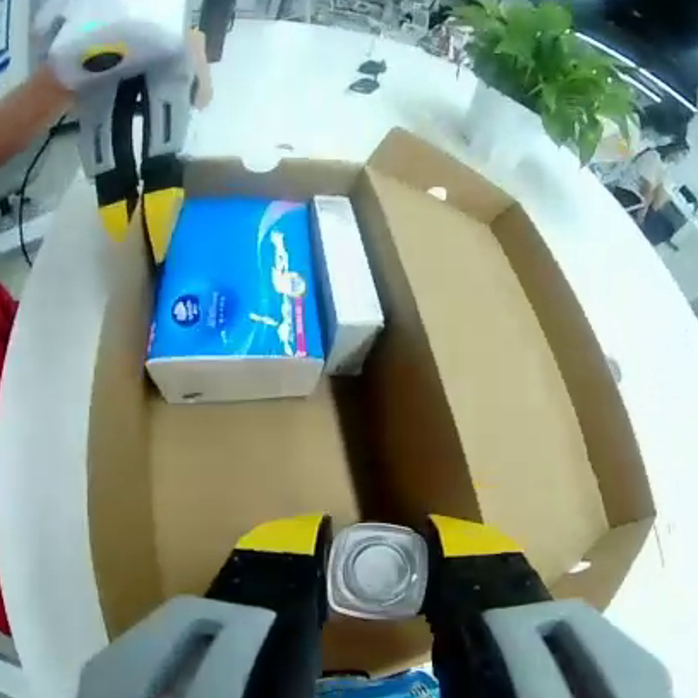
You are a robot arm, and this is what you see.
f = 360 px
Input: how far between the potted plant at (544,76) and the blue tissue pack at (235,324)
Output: about 22.8 in
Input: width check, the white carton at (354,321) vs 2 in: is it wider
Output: no
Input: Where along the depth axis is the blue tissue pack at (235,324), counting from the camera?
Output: about 7.2 in
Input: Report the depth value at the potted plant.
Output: about 15.0 in
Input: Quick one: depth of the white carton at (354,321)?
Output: about 7.9 in
